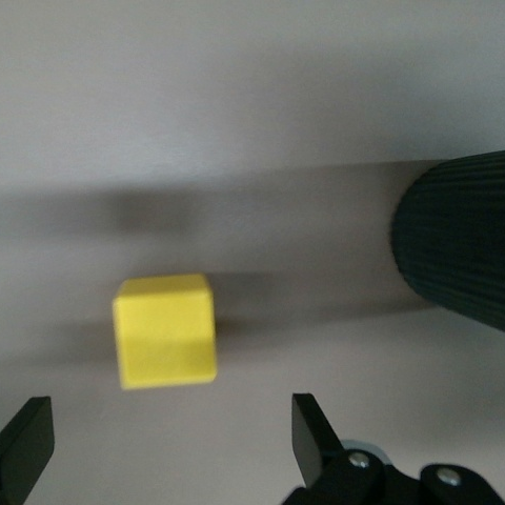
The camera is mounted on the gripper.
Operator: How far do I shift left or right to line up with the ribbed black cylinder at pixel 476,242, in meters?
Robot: 0.143 right
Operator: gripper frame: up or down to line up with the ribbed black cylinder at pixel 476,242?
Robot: up
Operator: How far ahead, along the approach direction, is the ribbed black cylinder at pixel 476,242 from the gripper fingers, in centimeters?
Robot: 3.5
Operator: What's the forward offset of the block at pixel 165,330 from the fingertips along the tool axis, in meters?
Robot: 0.051
